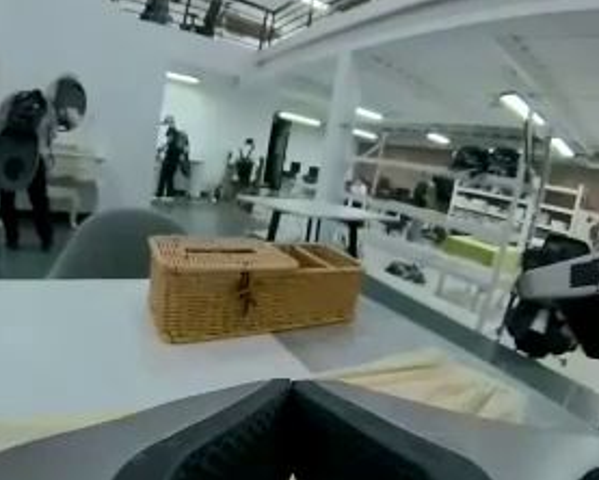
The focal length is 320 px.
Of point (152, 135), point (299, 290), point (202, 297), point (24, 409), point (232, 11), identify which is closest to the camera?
point (24, 409)

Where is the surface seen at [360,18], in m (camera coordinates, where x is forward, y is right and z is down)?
(3.071, 0.676, -2.385)

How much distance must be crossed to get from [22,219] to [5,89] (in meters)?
1.318

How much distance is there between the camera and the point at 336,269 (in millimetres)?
470

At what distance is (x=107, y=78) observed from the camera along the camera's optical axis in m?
2.918

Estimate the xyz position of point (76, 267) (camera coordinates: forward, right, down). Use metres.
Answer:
(0.625, -0.482, 0.064)

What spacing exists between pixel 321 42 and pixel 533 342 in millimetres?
3932

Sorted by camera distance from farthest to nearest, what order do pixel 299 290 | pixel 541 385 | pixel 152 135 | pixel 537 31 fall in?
1. pixel 152 135
2. pixel 537 31
3. pixel 541 385
4. pixel 299 290

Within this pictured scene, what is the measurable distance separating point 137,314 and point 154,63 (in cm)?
372.8

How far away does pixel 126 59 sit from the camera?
9.773ft

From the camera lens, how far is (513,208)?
2.139 metres

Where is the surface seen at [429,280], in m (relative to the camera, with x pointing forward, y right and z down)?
(4.406, 1.804, 0.567)

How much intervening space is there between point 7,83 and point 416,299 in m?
4.522

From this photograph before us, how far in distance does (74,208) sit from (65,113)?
1006mm

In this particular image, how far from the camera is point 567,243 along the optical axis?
6.049 feet

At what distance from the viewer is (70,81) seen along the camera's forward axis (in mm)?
2689

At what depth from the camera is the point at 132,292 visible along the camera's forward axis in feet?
1.520

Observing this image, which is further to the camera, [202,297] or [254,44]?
[254,44]

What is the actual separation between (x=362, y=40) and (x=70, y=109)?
3.205 m

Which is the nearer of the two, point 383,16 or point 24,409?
point 24,409

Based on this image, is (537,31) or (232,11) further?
(232,11)

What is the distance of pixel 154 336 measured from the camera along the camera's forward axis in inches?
14.72

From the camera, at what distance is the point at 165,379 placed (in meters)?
0.308
